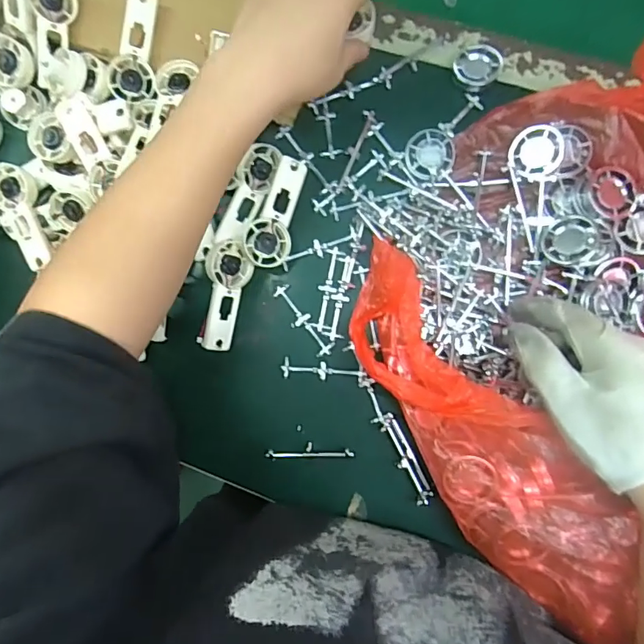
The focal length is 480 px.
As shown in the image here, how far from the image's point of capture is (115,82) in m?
0.427

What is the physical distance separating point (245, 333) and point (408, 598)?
0.785 ft

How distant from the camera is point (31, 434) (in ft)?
0.768

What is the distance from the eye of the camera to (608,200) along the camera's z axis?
372mm

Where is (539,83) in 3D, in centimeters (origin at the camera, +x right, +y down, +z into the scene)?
(18.2, -19.9, 41.5)

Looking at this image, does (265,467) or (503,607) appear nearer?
(503,607)

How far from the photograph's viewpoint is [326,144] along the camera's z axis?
424 mm

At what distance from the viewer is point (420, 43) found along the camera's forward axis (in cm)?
42.6

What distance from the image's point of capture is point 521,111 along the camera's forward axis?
403mm

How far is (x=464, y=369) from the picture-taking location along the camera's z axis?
0.389 metres

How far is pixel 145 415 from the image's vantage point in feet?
1.019

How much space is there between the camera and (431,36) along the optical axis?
42.5cm

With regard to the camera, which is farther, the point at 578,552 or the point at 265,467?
the point at 265,467

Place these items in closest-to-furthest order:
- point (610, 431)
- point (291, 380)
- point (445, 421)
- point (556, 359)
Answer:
point (610, 431)
point (556, 359)
point (445, 421)
point (291, 380)

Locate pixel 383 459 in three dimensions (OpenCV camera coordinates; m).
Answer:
(0.051, 0.115, 0.398)

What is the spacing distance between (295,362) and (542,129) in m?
0.271

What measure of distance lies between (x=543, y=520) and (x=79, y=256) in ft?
1.162

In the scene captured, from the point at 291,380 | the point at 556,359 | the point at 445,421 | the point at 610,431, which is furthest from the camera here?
the point at 291,380

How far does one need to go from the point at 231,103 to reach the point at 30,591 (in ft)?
0.899

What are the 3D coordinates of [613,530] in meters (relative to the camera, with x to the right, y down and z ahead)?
(0.202, 0.145, 0.335)

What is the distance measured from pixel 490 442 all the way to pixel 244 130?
0.961 feet

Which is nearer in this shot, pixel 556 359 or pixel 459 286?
pixel 556 359

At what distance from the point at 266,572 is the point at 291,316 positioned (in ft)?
0.681
